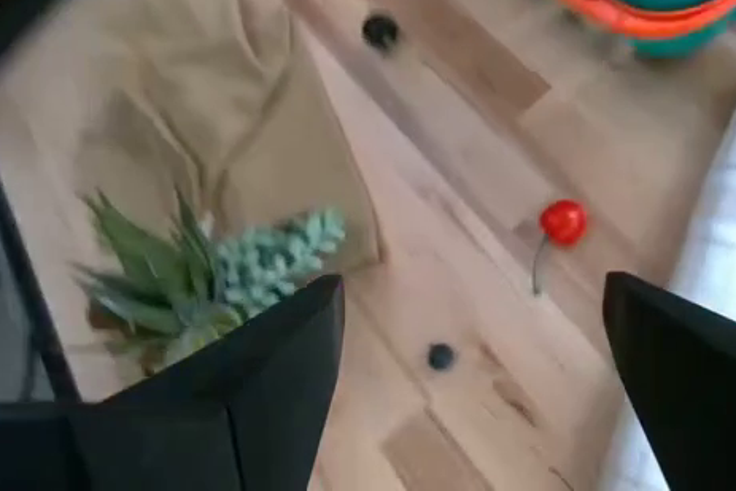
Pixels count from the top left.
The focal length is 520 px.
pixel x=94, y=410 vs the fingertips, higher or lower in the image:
lower
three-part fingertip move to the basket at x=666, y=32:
right by 8.9 centimetres, up by 4.8 centimetres, forward by 13.5 centimetres
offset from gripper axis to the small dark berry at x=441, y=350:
left by 0.5 centimetres, down by 12.5 centimetres
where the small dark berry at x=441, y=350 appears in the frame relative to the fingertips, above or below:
below
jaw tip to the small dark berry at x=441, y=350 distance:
19.6 centimetres
